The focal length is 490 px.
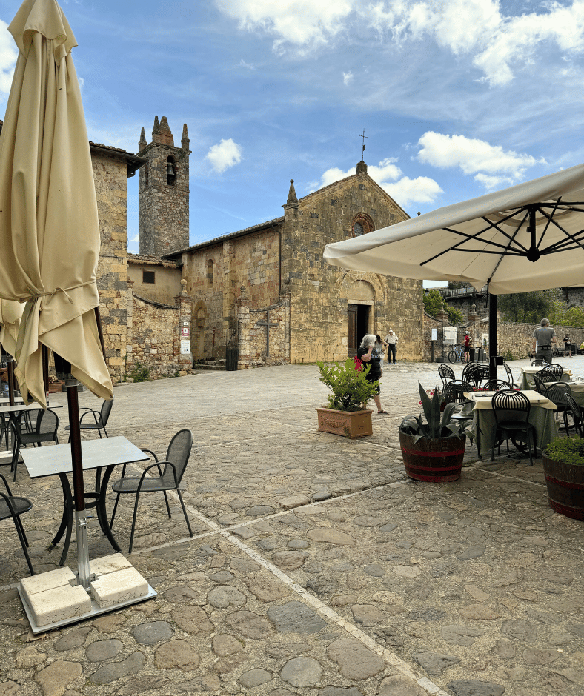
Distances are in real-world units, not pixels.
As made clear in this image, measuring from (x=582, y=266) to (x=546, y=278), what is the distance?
609mm

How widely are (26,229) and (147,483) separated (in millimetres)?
1981

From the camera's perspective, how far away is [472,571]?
9.90 ft

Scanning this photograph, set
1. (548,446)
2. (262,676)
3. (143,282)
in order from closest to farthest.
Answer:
(262,676) → (548,446) → (143,282)

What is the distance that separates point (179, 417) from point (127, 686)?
21.9ft

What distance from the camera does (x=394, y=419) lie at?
8.27 m

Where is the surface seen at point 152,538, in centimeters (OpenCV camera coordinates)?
(-101, 138, 356)

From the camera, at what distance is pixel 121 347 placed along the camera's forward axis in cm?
1542

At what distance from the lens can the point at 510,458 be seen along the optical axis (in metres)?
5.69

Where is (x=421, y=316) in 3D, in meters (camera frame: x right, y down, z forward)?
(6.46, -1.57, 24.59)

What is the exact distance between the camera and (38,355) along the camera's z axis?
2588 millimetres

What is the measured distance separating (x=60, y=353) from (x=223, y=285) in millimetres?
20327

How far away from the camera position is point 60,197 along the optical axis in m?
2.52

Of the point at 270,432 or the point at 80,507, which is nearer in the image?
the point at 80,507

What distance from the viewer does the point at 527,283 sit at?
23.8 ft

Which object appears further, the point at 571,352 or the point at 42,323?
the point at 571,352

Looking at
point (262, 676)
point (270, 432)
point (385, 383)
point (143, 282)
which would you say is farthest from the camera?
point (143, 282)

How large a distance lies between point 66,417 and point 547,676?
860 cm

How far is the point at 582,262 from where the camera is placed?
6.53 metres

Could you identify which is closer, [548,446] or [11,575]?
[11,575]

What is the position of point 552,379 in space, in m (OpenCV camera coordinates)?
(4.04, 0.49, 7.64)

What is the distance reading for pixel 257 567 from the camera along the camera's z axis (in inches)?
122

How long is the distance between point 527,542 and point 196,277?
22.1 meters
